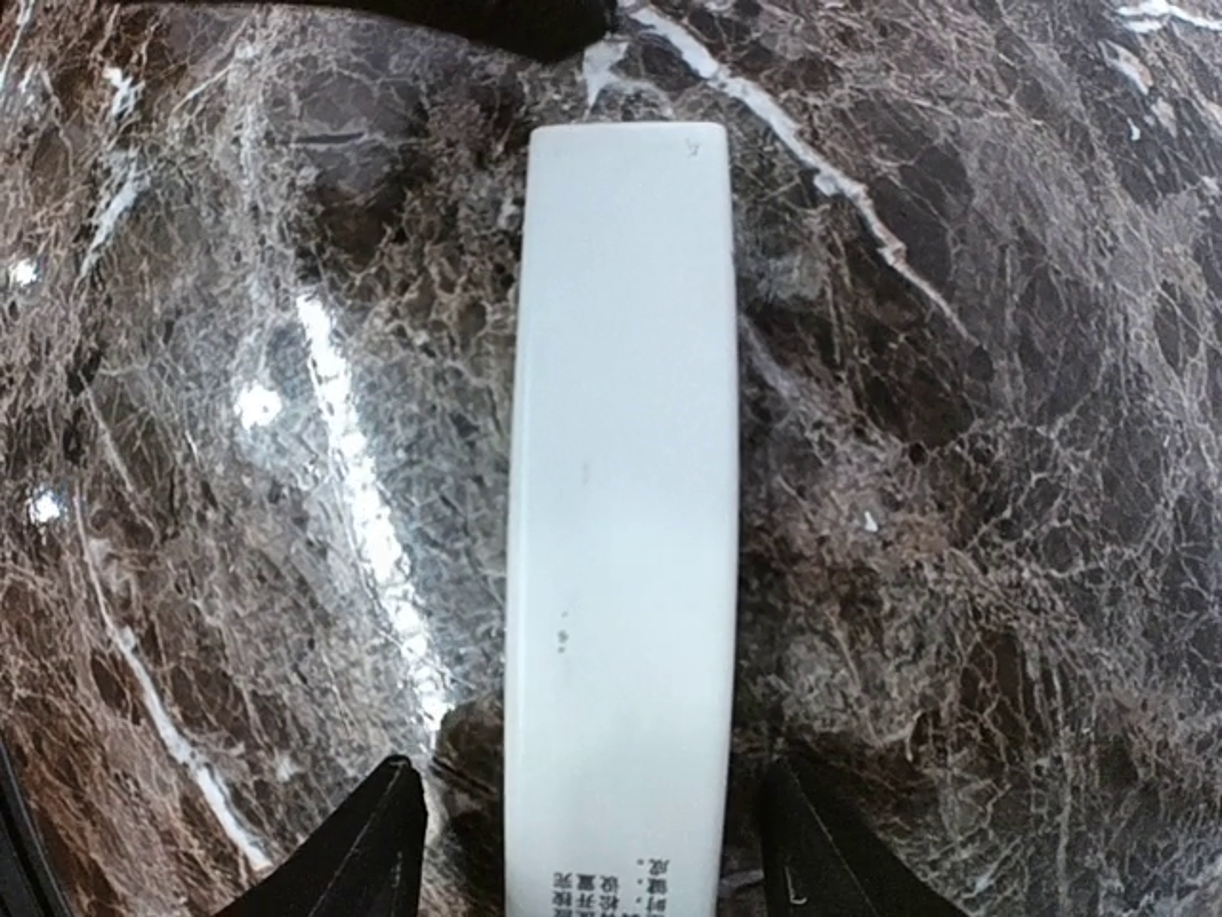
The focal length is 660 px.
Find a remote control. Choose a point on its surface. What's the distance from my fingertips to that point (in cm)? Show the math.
Where the fingertips would meet: at (595, 792), depth ≈ 9.4 cm
Remote control: at (621, 516), depth ≈ 7.9 cm
Forward = object depth - fingertip depth = 7.9 - 9.4 = -1.5 cm
Right of the fingertips ≈ 0.3 cm
Down from the fingertips ≈ -4.5 cm
Total distance = √(forward² + right² + down²) = √((-1.5)² + 0.3² + (-4.5)²) = 4.8 cm
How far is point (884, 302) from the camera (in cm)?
10.3
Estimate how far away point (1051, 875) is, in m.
0.087
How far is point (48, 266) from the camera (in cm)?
12.7
